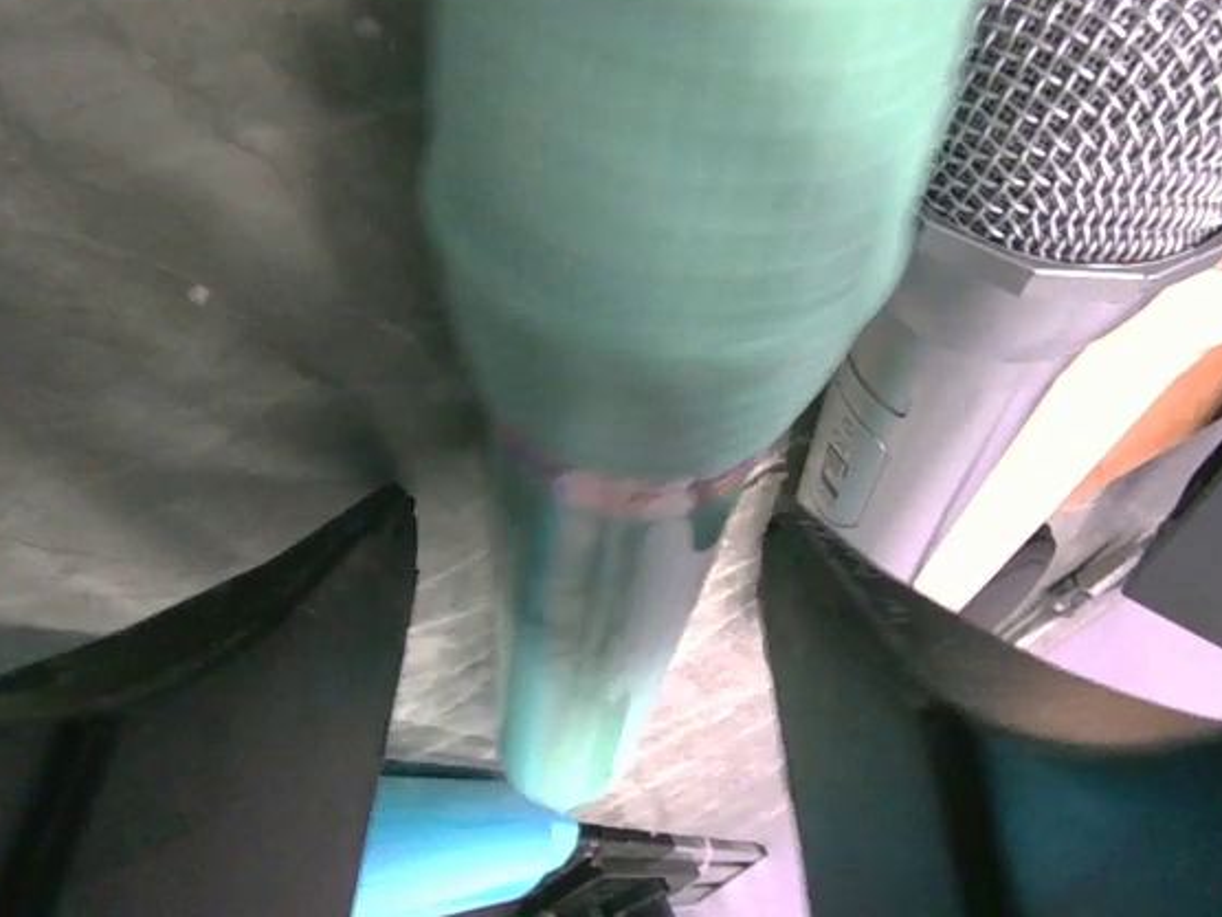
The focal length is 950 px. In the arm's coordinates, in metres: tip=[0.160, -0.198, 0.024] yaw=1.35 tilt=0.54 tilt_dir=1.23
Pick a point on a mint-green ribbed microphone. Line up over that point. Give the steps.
Mint-green ribbed microphone: at (704, 14)
Where the gripper would land: (541, 431)
Offset right in the image ~ 0.006 m
Offset up in the image ~ 0.092 m
Image right, in the arm's axes = (cos(yaw), sin(yaw)) = (cos(1.35), sin(1.35)) = (0.219, 0.976)
Image up, in the arm's axes = (-sin(yaw), cos(yaw)) = (-0.976, 0.219)
Move = offset right * image right + offset up * image up = 0.006 * (0.219, 0.976) + 0.092 * (-0.976, 0.219) = (-0.088, 0.026) m
Target = tip + move = (0.160, -0.198) + (-0.088, 0.026) = (0.072, -0.172) m
Distance to move = sqrt((-0.088)**2 + 0.026**2) = 0.092 m
Lined up before the move (within 0.02 m)? 0.092 >= 0.02, so no
